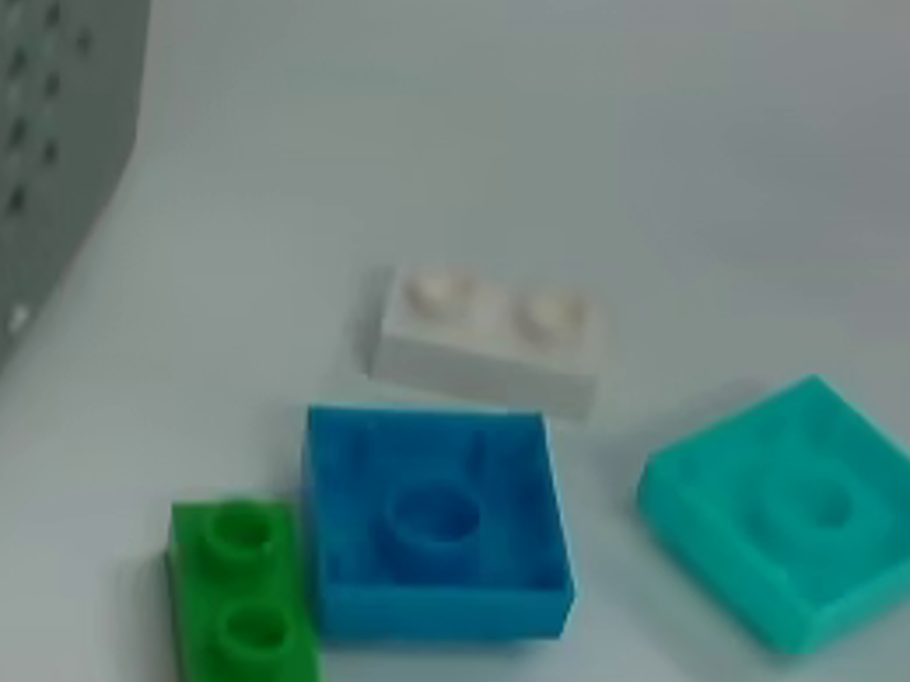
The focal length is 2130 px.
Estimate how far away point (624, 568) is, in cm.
28.1
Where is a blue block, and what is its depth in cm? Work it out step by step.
Pixel: (810, 522)
Endpoints: (711, 428), (895, 601)
Size in the image = √((895 − 711)² + (601 − 428)²) = 253 px
Actual size ≈ 3.3 cm
Depth = focal length × actual size ÷ size in the image = 2130 × 3.3 ÷ 253 = 27.8 cm
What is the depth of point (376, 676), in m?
0.27
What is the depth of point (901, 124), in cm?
34.9
